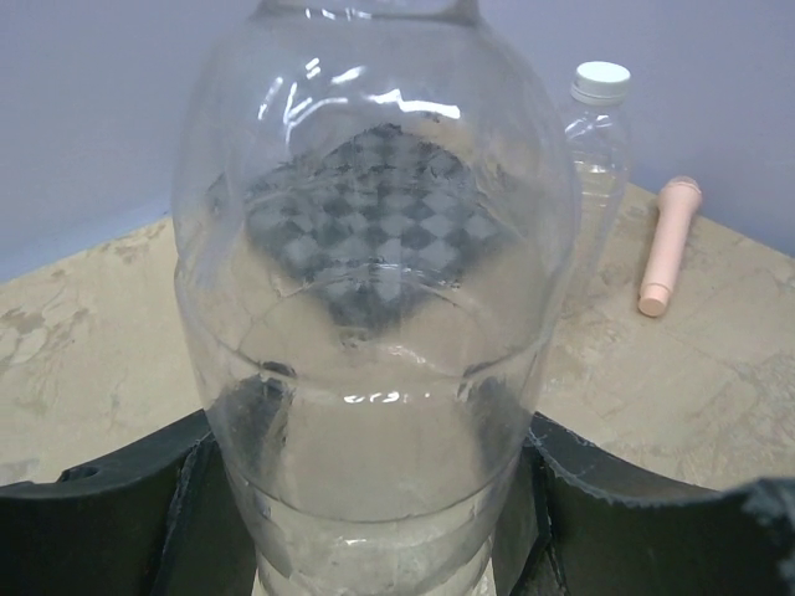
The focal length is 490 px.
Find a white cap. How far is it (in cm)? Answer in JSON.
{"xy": [601, 80], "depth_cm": 34.3}
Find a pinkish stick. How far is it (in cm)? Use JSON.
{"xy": [668, 243], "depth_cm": 52.9}
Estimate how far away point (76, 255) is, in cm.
55.2
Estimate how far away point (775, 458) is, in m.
0.387
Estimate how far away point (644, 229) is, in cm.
59.9
